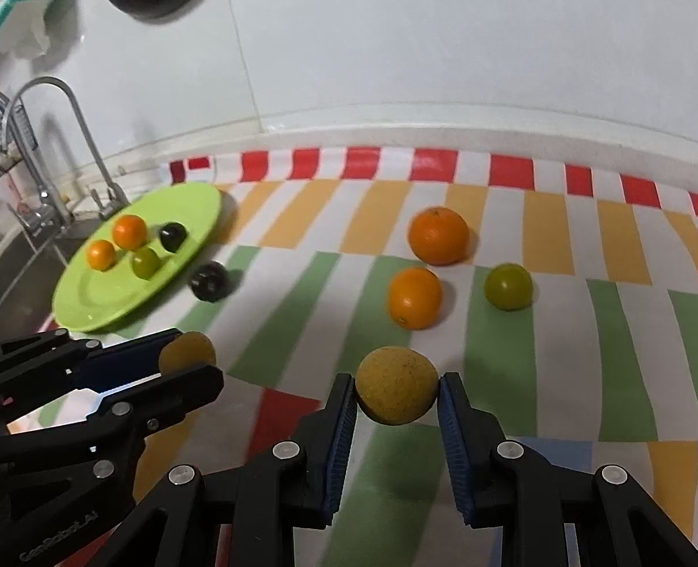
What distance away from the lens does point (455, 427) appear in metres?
0.09

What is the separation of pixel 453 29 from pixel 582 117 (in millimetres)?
149

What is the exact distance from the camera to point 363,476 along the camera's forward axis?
0.15m

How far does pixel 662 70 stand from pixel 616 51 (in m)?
0.05

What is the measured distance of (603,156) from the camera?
10.28 inches

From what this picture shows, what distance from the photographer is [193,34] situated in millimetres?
314

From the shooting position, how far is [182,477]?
0.224 feet

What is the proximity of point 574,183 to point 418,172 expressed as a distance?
0.498 feet

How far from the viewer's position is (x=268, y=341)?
218 millimetres

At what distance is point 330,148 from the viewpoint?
1.190 ft

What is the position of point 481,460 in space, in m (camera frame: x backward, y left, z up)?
(-0.069, -0.029, -0.041)

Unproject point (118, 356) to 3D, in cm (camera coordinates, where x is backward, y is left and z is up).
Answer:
(-13.2, 10.4, -3.1)

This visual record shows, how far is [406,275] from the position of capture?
198 mm

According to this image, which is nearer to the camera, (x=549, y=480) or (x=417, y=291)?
(x=549, y=480)

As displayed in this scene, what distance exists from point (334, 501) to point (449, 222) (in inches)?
7.35

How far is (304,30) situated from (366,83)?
88mm

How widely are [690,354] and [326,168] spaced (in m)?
0.36

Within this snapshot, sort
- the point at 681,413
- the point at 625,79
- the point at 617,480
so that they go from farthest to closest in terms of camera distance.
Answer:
1. the point at 625,79
2. the point at 681,413
3. the point at 617,480

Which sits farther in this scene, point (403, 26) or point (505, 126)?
point (505, 126)

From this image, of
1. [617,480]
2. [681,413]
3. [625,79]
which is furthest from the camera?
[625,79]

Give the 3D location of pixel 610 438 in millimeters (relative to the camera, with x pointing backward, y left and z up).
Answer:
(-127, -126, -78)

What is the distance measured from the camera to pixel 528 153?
0.960ft

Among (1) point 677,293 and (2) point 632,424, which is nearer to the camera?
(2) point 632,424
